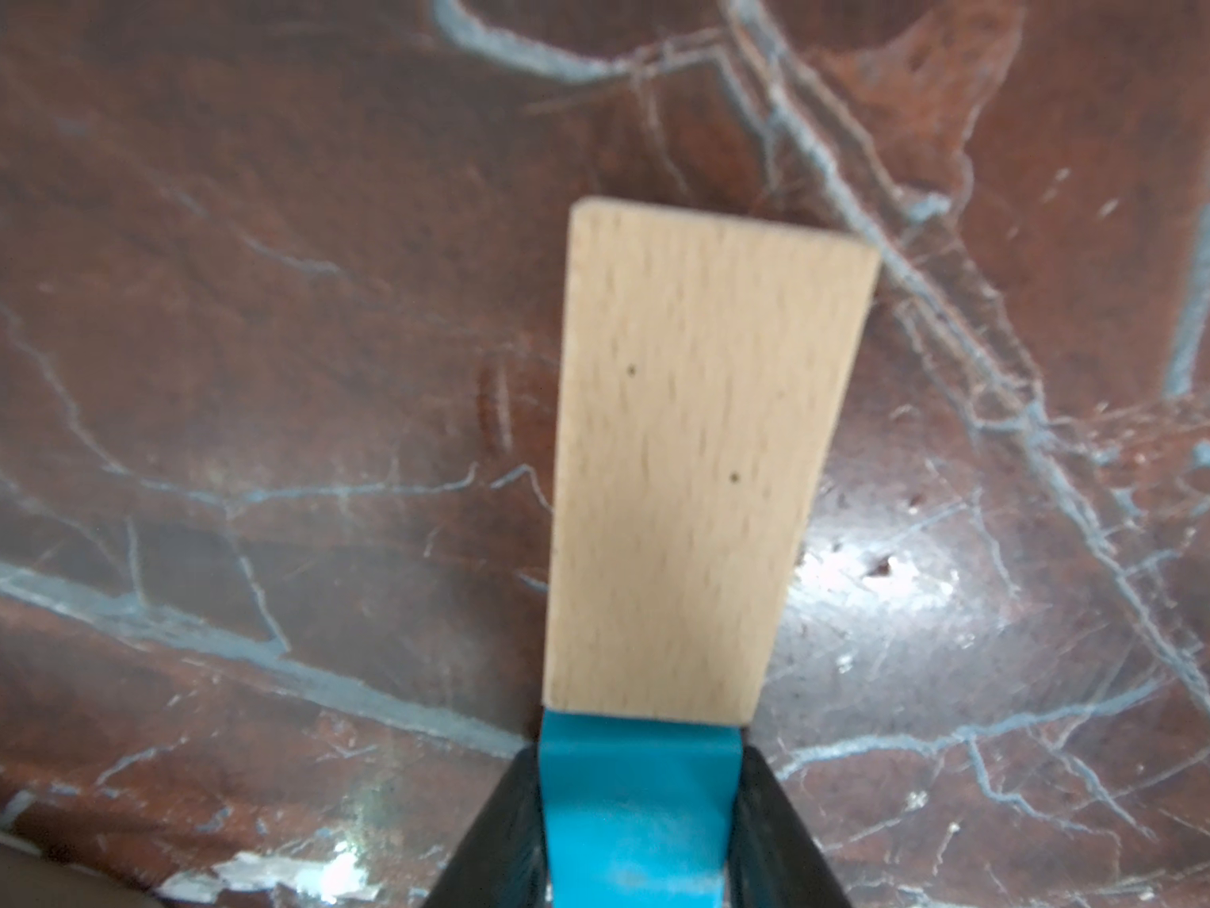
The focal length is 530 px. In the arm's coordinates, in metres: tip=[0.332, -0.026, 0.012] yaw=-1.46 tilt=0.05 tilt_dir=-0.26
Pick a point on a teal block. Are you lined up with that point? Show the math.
Teal block: pixel (635, 823)
Going straight down, the gripper lands at: (639, 775)
Gap right in the image ≈ -0.001 m
Gap up in the image ≈ 0.004 m
Image right, in the arm's axes = (cos(yaw), sin(yaw)) = (cos(-1.46), sin(-1.46)) = (0.111, -0.994)
Image up, in the arm's axes = (-sin(yaw), cos(yaw)) = (0.994, 0.111)
Move = gap right × image right + gap up × image up = -0.001 × (0.111, -0.994) + 0.004 × (0.994, 0.111) = (0.004, 0.001) m
Goal = tip + move = (0.332, -0.026) + (0.004, 0.001) = (0.336, -0.025) m
Distance to move = √(0.004² + 0.001²) = 0.004 m
Lined up (within 0.02 m)? 0.004 < 0.02, so yes
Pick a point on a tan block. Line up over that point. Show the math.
Tan block: pixel (703, 454)
Going straight down, the gripper lands at: (639, 775)
Gap right in the image ≈ 0.007 m
Gap up in the image ≈ 0.064 m
Image right, in the arm's axes = (cos(yaw), sin(yaw)) = (cos(-1.46), sin(-1.46)) = (0.111, -0.994)
Image up, in the arm's axes = (-sin(yaw), cos(yaw)) = (0.994, 0.111)
Move = gap right × image right + gap up × image up = 0.007 × (0.111, -0.994) + 0.064 × (0.994, 0.111) = (0.064, 0.000) m
Goal = tip + move = (0.332, -0.026) + (0.064, 0.000) = (0.396, -0.026) m
Distance to move = √(0.064² + 0.000²) = 0.064 m
Lined up already (within 0.02 m)? 0.064 ≥ 0.02, so no
